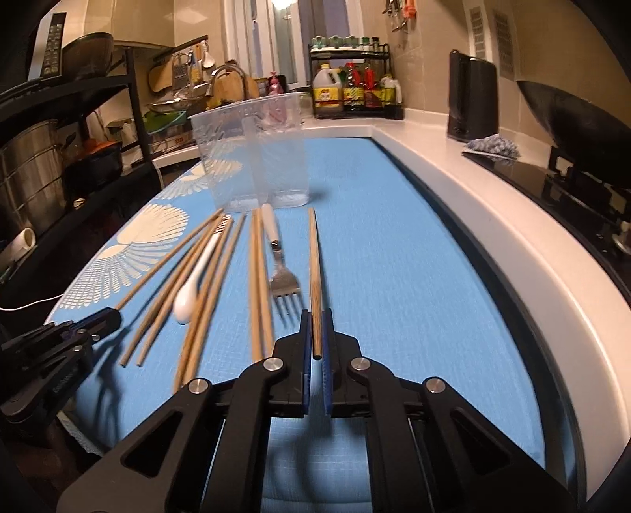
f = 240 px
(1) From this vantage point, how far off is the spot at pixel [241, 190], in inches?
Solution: 13 in
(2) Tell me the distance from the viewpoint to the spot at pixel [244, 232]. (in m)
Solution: 0.28 m
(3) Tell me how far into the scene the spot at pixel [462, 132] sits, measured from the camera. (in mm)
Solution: 464 mm
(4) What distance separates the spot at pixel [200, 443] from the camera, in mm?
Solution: 44 mm
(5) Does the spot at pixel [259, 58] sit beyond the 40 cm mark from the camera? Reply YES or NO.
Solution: YES
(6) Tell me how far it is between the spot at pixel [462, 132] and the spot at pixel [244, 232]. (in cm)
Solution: 56 cm
